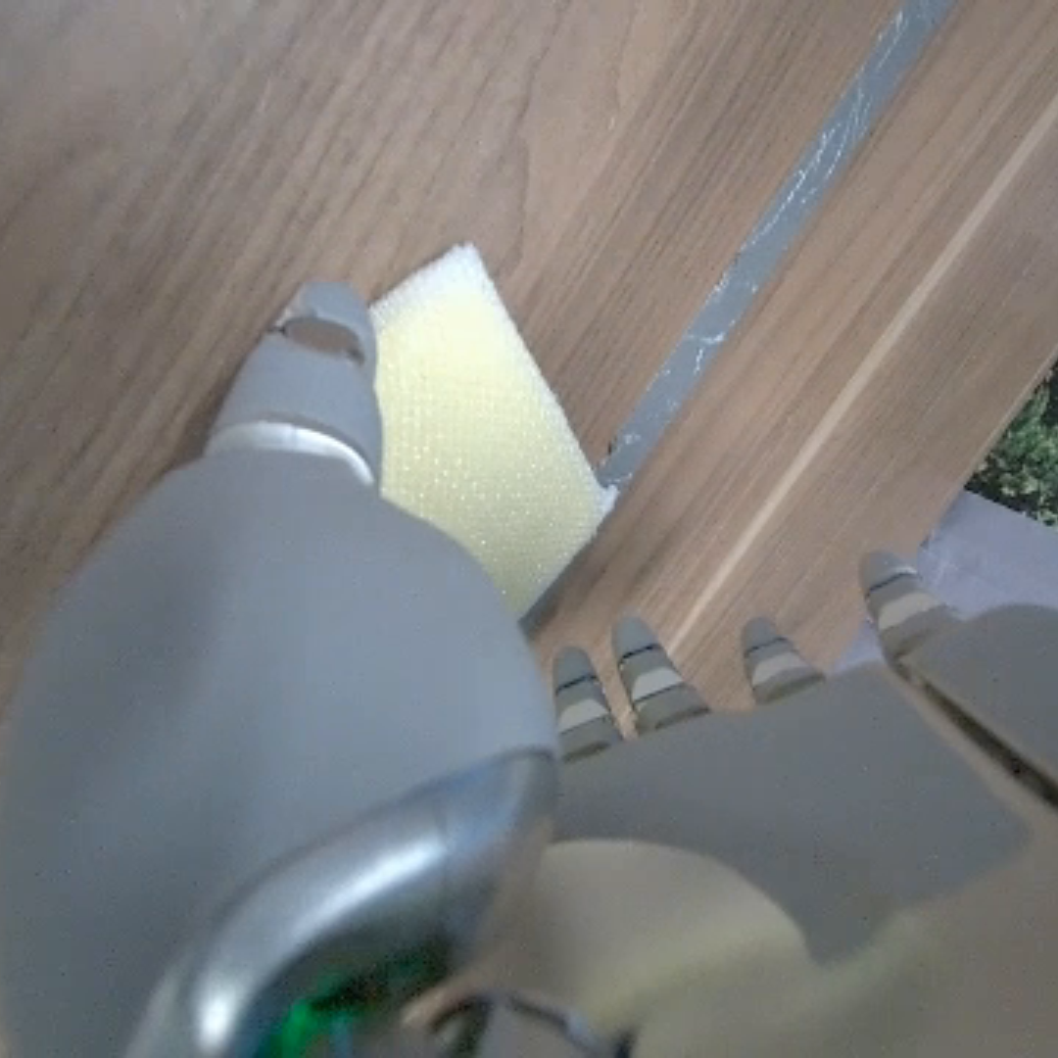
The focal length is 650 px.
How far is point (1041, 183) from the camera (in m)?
0.315
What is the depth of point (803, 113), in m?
0.214
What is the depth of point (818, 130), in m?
0.221
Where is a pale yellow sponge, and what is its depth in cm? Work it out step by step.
Pixel: (486, 465)
Edges: (386, 294), (549, 583)
Span in pixels = √((549 − 386)² + (583 − 294)²) = 332 px
Physical span ≈ 10.0 cm
Depth = focal length × physical span ÷ span in pixels = 650 × 10.0 ÷ 332 = 19.6 cm
